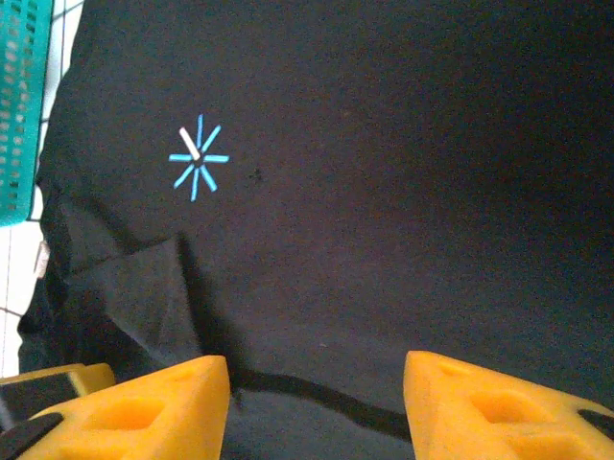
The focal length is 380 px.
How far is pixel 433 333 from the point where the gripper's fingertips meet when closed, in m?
0.08

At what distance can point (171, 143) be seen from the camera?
0.26 meters

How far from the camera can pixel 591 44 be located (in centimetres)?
13.2

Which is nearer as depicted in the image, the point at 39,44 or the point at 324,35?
the point at 324,35

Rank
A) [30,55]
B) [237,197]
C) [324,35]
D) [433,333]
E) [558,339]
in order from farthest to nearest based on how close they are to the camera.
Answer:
1. [30,55]
2. [237,197]
3. [324,35]
4. [433,333]
5. [558,339]

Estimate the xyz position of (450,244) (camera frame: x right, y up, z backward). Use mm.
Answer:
(59, -4, -156)

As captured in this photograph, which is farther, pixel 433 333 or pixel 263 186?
pixel 263 186

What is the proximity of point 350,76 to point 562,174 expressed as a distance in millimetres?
103

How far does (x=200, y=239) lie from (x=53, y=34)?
0.30 meters

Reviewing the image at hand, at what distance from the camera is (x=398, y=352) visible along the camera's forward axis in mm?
167

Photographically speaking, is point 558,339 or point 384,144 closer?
point 558,339

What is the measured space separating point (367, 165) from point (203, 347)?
0.15 meters

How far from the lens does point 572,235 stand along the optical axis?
13.4 cm

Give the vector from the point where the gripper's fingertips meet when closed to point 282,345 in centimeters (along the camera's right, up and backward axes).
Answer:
(-1.5, -2.5, -10.9)

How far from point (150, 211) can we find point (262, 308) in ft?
0.40

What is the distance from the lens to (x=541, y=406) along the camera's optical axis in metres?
0.06

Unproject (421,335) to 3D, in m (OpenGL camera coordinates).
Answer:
(0.049, -0.044, -0.162)

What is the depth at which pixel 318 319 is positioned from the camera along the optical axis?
19.0 centimetres

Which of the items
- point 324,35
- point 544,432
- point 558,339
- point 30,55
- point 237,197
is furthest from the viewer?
point 30,55

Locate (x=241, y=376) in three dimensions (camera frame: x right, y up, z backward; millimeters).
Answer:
(-38, -82, -217)

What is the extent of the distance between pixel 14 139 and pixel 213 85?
24.9cm

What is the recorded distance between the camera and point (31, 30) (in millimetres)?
354

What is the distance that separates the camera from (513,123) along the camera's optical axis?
145 mm

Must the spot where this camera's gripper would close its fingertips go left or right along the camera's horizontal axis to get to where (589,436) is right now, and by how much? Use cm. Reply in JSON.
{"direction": "right", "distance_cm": 3.9}

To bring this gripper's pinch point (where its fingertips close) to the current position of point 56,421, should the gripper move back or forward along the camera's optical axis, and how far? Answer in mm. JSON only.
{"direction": "back", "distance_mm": 31}

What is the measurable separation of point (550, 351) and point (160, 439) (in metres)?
0.14

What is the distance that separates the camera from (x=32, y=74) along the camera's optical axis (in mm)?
361
